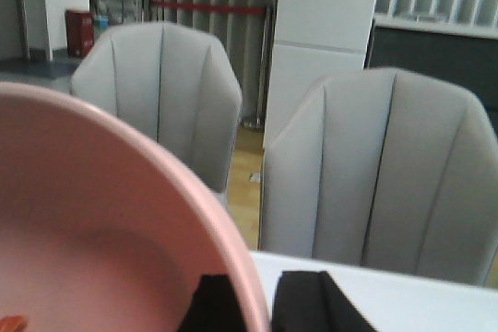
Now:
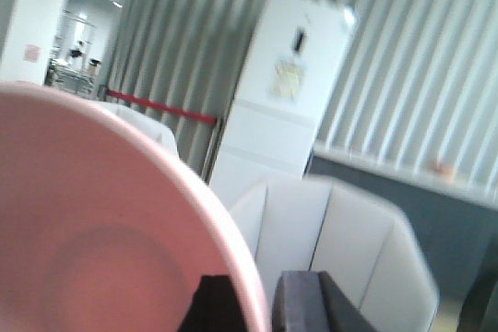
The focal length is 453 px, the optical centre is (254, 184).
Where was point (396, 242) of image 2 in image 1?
[470, 126]
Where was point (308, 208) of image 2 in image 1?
[371, 105]
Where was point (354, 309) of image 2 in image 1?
on the gripper
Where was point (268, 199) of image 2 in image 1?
[328, 103]
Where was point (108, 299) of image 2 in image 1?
hidden
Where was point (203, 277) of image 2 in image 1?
on the gripper
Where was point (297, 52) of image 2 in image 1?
out of view
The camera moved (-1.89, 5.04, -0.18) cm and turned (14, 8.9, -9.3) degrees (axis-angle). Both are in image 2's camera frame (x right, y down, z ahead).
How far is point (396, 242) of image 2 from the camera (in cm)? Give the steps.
Match in image 1: (470, 126)
Lens distortion: small
With the camera's turn undone = (470, 126) rotated by (-14, -8.9, 9.3) degrees = (388, 266)
Disparity in y = 266 - 242 = 24 px
Pixels from centre = 266 - 184 = 82 px
Depth = (focal length * move down - pixels from centre * move ahead) / disparity = (453 * 5.04 - 82 * (-0.18)) / 24 = (2283.12 - (-14.76)) / 24 = 2297.88 / 24 = 95.7 cm
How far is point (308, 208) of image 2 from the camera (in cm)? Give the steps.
Match in image 1: (371, 105)
Lens distortion: small
With the camera's turn undone = (371, 105) rotated by (-14, -8.9, 9.3) degrees = (300, 231)
Disparity in y = 231 - 208 = 23 px
Pixels from centre = 231 - 184 = 47 px
Depth = (focal length * move down - pixels from centre * move ahead) / disparity = (453 * 5.04 - 47 * (-0.18)) / 23 = (2283.12 - (-8.46)) / 23 = 2291.58 / 23 = 99.6 cm
